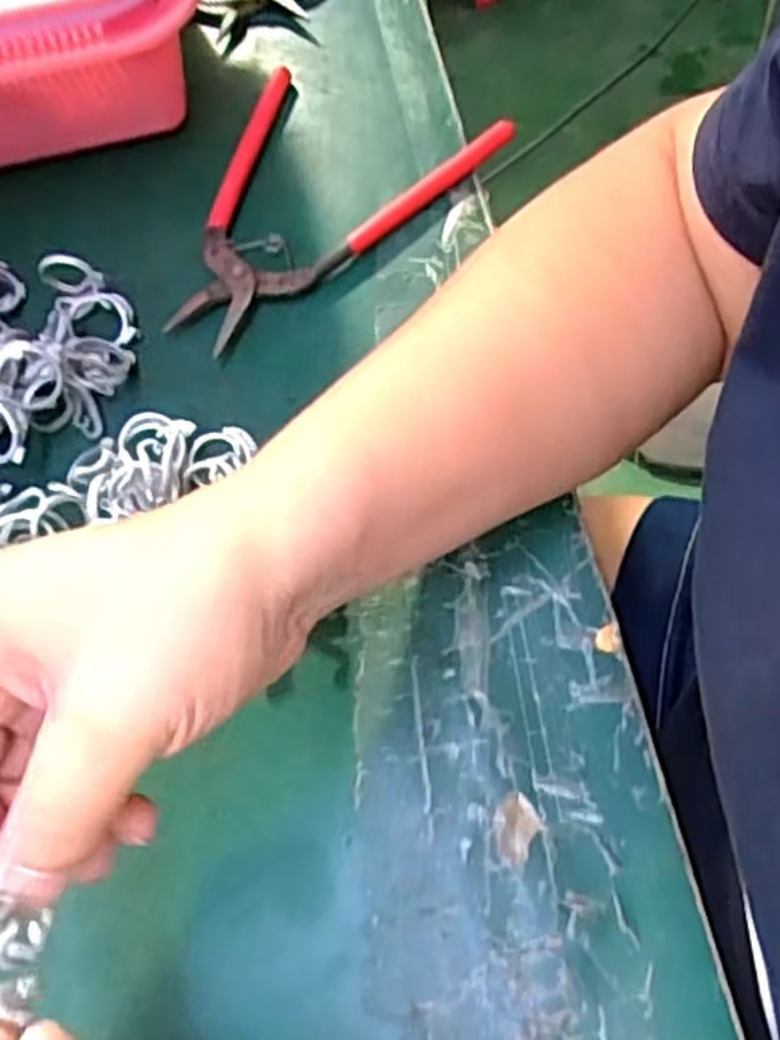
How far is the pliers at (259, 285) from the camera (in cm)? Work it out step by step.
Edges: (214, 345), (515, 125)
Real span parallel to the image plane ≈ 16.2 cm
Apparent span = √((515 − 214)² + (345 − 125)²) = 373 px
Focal length ≈ 900 px
Distance = focal length × real span ÷ apparent span = 900 × 16.2 ÷ 373 = 39.1 cm
